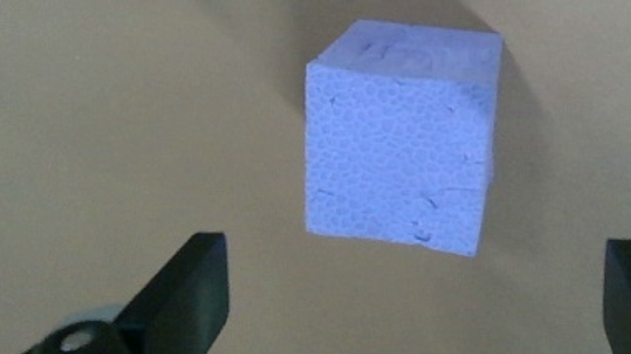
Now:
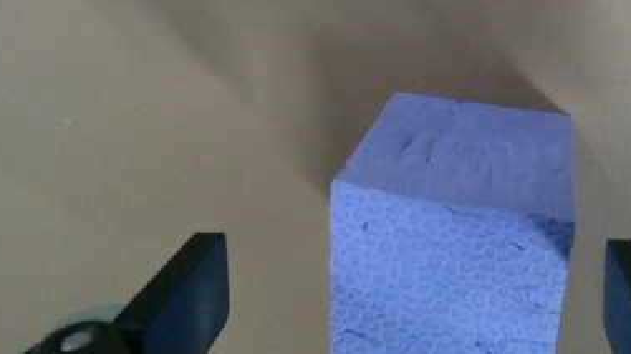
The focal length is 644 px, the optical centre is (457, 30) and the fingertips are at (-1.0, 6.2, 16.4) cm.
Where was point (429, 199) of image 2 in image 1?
[382, 75]
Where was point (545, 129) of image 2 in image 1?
[478, 41]
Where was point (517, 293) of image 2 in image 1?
[450, 148]
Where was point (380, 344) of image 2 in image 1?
[345, 200]
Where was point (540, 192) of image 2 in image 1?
[469, 73]
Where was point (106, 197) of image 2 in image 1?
[108, 129]
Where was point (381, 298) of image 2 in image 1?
[346, 160]
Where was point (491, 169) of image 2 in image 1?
[432, 61]
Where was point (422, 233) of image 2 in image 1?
[377, 102]
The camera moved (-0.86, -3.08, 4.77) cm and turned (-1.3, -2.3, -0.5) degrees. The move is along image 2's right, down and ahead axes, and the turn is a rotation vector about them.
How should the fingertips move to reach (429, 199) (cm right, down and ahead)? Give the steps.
Same point in image 1: (382, 75)
Lens distortion: small
Without the rotation = (382, 75) rotated by (1.3, 2.3, 0.5) degrees = (408, 60)
Shift in y = 60 - 199 = -139 px
Pixels from centre = 60 - 30 = 30 px
Depth = (focal length × move down - pixels from centre × move ahead) / shift = (644 × (-3.08) - 30 × 4.77) / (-139) = (-1983.52 - 143.1) / (-139) = -2126.62 / (-139) = 15.3 cm
Right of the camera = (x - centre x) × depth / focal length = (429 - 457) × 15.3 / 644 = -0.7 cm
Down from the camera = (y - centre y) × depth / focal length = (199 - 30) × 15.3 / 644 = 4.0 cm
Offset = (right, down, depth) - fingertips = (-0.7, 4.0, 15.3) - (-1.0, 6.2, 16.4) = (0.3, -2.2, -1.1) cm
Is that point where the fingertips would close? no
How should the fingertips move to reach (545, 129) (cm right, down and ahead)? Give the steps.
Same point in image 1: (478, 41)
Lens distortion: small
Without the rotation = (478, 41) rotated by (1.3, 2.3, 0.5) degrees = (504, 27)
Shift in y = 27 - 129 = -102 px
Pixels from centre = 27 - 30 = -3 px
Depth = (focal length × move down - pixels from centre × move ahead) / shift = (644 × (-3.08) - (-3) × 4.77) / (-102) = (-1983.52 - (-14.31)) / (-102) = -1969.21 / (-102) = 19.3 cm
Right of the camera = (x - centre x) × depth / focal length = (545 - 457) × 19.3 / 644 = 2.6 cm
Down from the camera = (y - centre y) × depth / focal length = (129 - 30) × 19.3 / 644 = 3.0 cm
Offset = (right, down, depth) - fingertips = (2.6, 3.0, 19.3) - (-1.0, 6.2, 16.4) = (3.6, -3.2, 2.9) cm
Is that point where the fingertips would close? no
